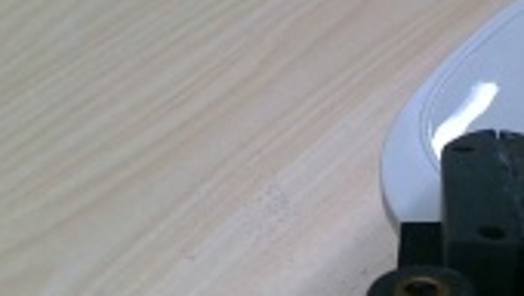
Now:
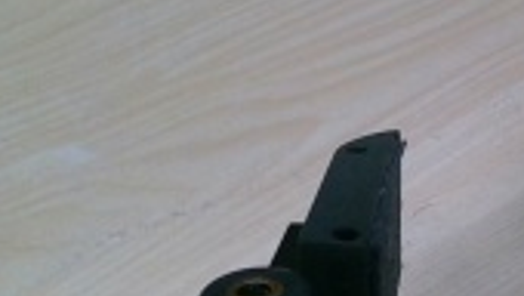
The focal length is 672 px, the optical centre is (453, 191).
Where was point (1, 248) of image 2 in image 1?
out of view
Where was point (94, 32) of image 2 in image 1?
out of view
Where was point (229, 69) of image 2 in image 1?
out of view
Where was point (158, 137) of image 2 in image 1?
out of view
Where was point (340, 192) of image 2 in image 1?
on the gripper
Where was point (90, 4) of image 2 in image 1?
out of view
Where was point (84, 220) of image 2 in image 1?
out of view
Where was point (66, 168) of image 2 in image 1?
out of view
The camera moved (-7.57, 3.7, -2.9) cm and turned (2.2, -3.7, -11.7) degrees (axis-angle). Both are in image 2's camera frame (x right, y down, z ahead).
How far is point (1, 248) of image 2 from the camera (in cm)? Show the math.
In image 1: out of view, so can't triangulate
Estimated depth ≈ 22.4 cm
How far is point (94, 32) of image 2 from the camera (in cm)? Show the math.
In image 1: out of view, so can't triangulate
Estimated depth ≈ 28.8 cm
